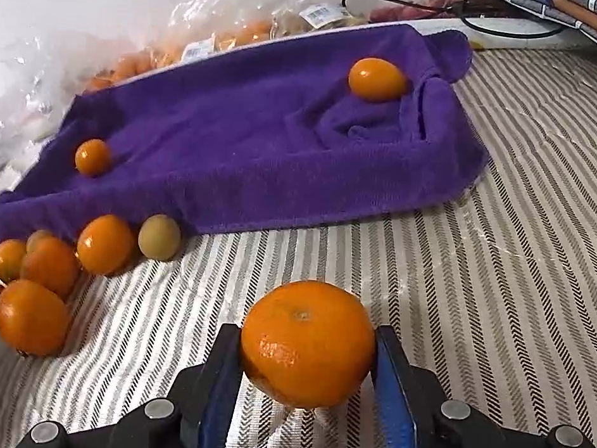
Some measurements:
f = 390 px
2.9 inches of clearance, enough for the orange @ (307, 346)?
Yes
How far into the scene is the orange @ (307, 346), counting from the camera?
4.0 inches
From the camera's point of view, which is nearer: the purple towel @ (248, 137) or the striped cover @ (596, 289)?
The striped cover
